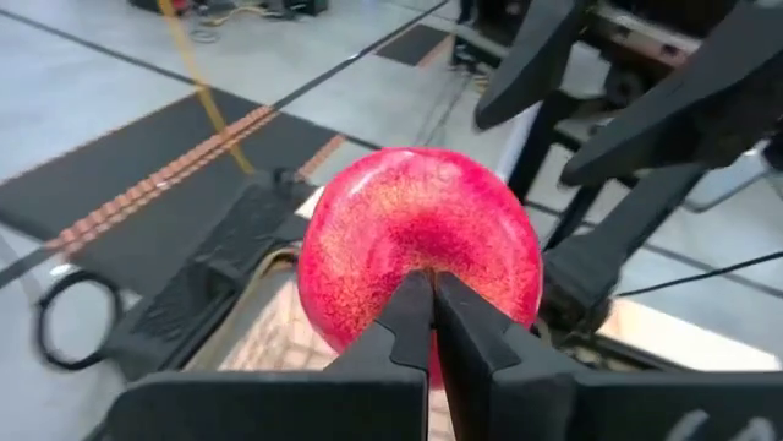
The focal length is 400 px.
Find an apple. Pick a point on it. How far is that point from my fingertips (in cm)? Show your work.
Where the fingertips would meet: at (431, 293), depth ≈ 11.0 cm
Apple: at (420, 249), depth ≈ 11.5 cm
Ahead = object depth − fingertip depth = 11.5 − 11.0 = 0.5 cm
Right of the fingertips ≈ -0.3 cm
Down from the fingertips ≈ -1.2 cm
Distance = √(ahead² + right² + down²) = √(0.5² + (-0.3)² + (-1.2)²) = 1.3 cm
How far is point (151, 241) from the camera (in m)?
1.57
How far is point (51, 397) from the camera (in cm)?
110.0
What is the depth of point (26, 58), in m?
2.48
